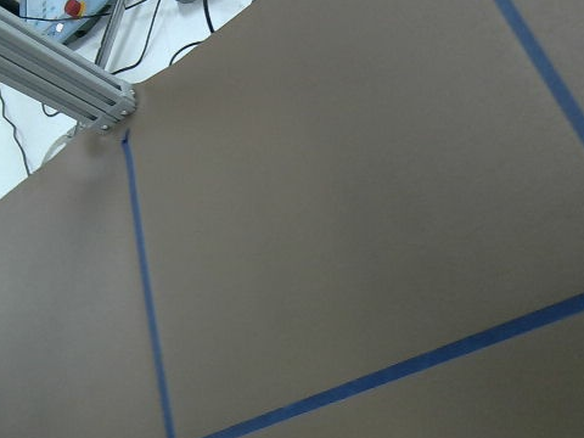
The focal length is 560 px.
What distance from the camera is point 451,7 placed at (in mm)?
452

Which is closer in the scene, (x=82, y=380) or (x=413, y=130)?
(x=413, y=130)

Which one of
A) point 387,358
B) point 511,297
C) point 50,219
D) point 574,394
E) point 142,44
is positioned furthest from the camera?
point 142,44

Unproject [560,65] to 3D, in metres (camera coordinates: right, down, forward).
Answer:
(0.183, -0.106, 0.393)

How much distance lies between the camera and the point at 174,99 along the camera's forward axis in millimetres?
611

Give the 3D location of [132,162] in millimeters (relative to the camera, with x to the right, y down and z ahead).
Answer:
(-179, -63, 621)

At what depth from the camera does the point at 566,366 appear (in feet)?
1.12

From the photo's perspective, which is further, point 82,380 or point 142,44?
point 142,44

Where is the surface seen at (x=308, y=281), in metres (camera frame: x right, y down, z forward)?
(0.013, 0.050, 0.455)

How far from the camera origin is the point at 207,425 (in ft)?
1.54

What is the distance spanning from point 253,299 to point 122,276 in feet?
0.57

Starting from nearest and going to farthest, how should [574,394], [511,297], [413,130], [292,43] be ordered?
[574,394] → [511,297] → [413,130] → [292,43]

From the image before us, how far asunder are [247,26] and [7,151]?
64.1cm

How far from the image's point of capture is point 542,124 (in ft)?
1.27

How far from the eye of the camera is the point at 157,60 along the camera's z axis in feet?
2.71

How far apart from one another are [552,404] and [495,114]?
0.20 metres

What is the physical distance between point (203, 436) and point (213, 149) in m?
0.27

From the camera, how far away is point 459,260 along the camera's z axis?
393 millimetres

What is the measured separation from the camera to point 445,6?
0.46 m

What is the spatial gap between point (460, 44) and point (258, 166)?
7.82 inches

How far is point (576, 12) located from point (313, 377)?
321 mm

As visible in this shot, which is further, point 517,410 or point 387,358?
point 387,358

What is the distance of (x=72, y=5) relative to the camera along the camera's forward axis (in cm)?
92.0
